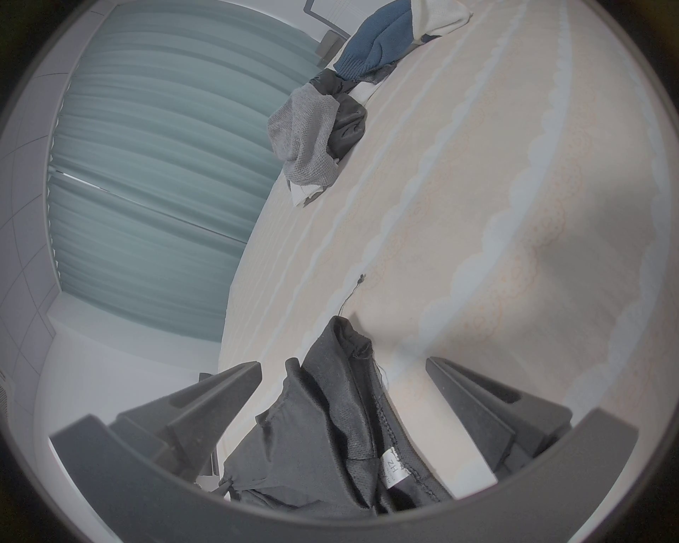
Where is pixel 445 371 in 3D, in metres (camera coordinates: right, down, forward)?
(0.048, 0.045, 0.070)

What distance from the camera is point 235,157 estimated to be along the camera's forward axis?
42.48 inches

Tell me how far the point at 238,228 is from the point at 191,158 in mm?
669

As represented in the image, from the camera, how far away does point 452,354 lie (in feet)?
0.25

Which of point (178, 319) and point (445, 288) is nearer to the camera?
point (445, 288)

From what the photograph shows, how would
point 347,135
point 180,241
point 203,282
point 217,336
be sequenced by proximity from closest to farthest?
point 347,135 < point 180,241 < point 203,282 < point 217,336

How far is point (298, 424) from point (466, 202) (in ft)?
0.70

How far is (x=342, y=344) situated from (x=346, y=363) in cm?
1.4

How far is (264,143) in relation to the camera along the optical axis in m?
1.09

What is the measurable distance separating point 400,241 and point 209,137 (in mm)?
1540

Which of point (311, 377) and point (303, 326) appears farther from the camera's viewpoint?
point (303, 326)

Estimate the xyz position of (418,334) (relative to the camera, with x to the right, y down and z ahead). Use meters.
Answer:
(0.045, 0.035, 0.096)

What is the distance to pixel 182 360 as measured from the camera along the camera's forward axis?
1.65 m

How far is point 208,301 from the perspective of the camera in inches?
67.24

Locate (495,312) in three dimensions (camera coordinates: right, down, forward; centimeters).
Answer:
(7.1, 1.8, 6.7)

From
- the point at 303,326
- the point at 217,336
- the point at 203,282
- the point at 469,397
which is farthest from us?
the point at 217,336

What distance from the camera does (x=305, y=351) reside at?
7.15 inches

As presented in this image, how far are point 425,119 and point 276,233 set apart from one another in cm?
42.0

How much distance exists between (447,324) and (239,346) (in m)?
0.56

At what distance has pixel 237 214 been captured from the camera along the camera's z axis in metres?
1.33

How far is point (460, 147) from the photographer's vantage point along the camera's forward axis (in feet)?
0.33

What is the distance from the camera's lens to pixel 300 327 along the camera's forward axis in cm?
20.6
